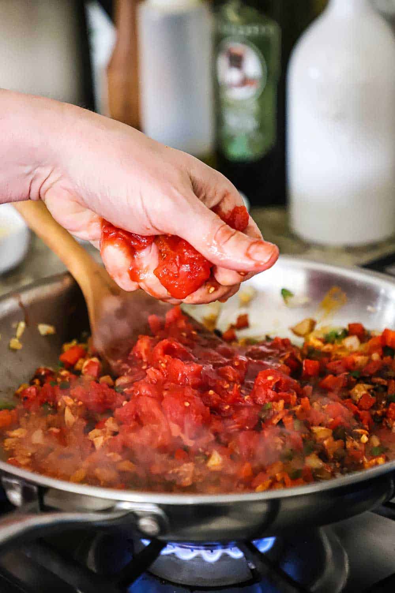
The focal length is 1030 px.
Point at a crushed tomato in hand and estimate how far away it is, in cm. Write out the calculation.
Location: (172, 254)
Endpoints: (100, 248), (246, 227)
Size in pixels = √((246 - 100)² + (248 - 227)²) = 148 px
Physical size ≈ 8.9 cm
Depth = focal length · physical size / size in pixels = 1030 · 8.9 / 148 = 61.9 cm
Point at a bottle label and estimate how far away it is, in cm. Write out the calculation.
Location: (244, 100)
Endpoints: (238, 35), (250, 160)
Size in pixels = √((250 - 238)² + (160 - 35)²) = 126 px
Physical size ≈ 12.0 cm
Depth = focal length · physical size / size in pixels = 1030 · 12.0 / 126 = 98.1 cm
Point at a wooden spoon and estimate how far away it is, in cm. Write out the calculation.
Location: (95, 289)
Endpoints: (28, 201), (135, 339)
Size in pixels = √((135 - 28)² + (339 - 201)²) = 175 px
Physical size ≈ 12.4 cm
Depth = focal length · physical size / size in pixels = 1030 · 12.4 / 175 = 73.0 cm
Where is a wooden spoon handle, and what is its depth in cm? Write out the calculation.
Location: (69, 255)
Endpoints: (25, 201), (104, 296)
Size in pixels = √((104 - 25)² + (296 - 201)²) = 124 px
Physical size ≈ 8.8 cm
Depth = focal length · physical size / size in pixels = 1030 · 8.8 / 124 = 73.1 cm
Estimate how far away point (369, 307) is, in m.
0.734
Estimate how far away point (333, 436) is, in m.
0.612
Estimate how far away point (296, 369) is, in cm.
68.2
